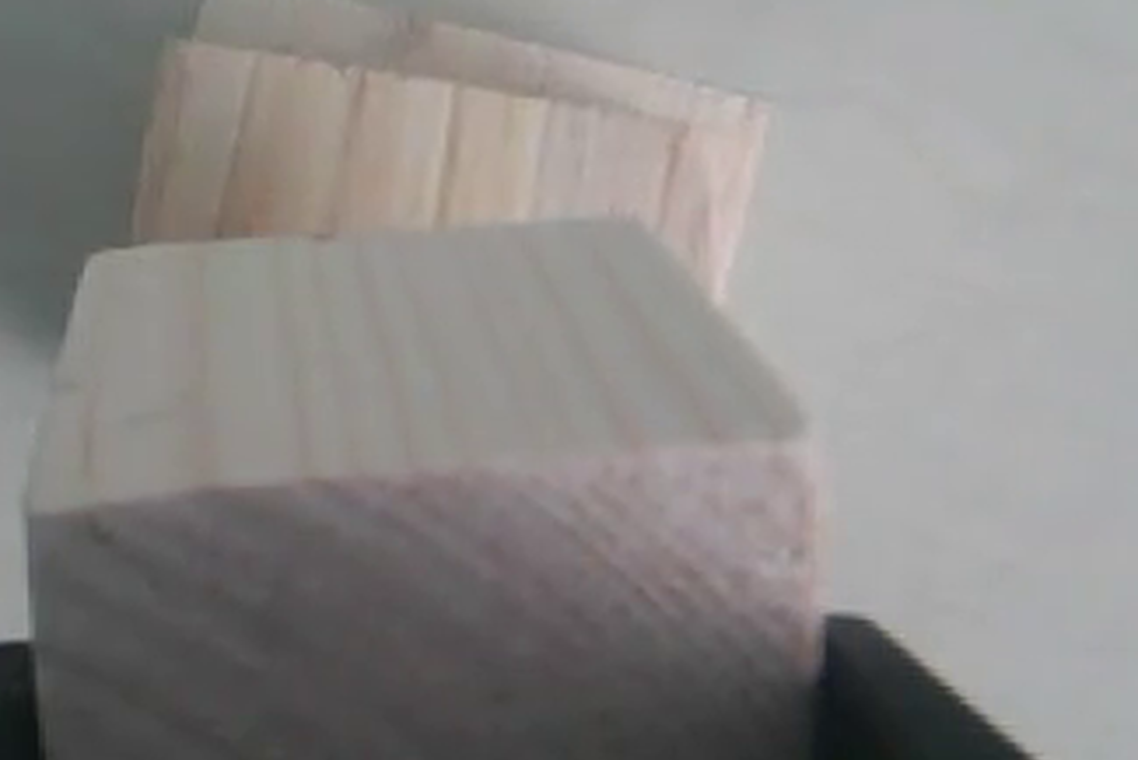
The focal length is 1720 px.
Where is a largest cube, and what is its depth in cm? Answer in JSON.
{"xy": [425, 621], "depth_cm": 10.5}
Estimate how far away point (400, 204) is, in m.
0.179
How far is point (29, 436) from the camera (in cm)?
32.7
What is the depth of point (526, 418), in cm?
10.9
